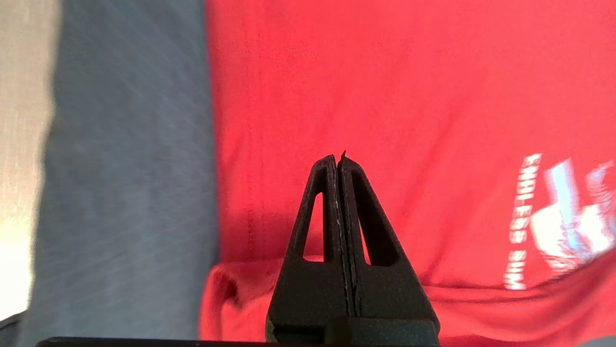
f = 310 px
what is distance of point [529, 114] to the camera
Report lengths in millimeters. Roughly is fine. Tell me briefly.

From the lens, point [529, 114] is about 218 mm away.

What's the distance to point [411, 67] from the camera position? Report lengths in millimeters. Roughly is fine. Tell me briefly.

In camera coordinates, point [411, 67] has a depth of 176 mm.

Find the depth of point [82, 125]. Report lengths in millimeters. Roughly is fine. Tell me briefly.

Seen from the camera, point [82, 125] lies at a depth of 138 mm.

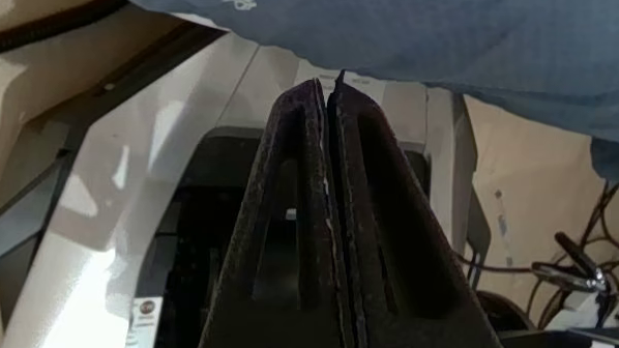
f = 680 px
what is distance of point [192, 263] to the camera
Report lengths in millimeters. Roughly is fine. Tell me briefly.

From the lens, point [192, 263] is about 649 mm away.

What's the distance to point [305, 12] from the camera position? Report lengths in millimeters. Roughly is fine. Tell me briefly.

In camera coordinates, point [305, 12] has a depth of 288 mm.

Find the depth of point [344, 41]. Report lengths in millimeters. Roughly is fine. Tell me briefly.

Seen from the camera, point [344, 41] lies at a depth of 325 mm.

